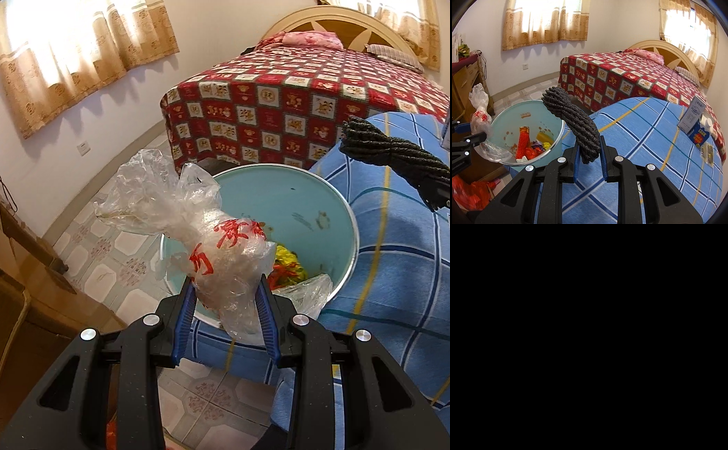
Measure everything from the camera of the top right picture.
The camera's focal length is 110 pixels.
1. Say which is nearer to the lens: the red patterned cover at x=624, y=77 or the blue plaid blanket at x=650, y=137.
the blue plaid blanket
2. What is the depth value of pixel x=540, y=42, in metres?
1.200 m
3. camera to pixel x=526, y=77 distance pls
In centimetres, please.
144.2 cm
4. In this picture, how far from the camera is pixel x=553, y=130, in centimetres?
35.2 cm
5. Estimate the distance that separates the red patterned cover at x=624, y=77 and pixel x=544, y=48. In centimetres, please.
146.0 cm
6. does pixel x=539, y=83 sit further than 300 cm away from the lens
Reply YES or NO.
NO
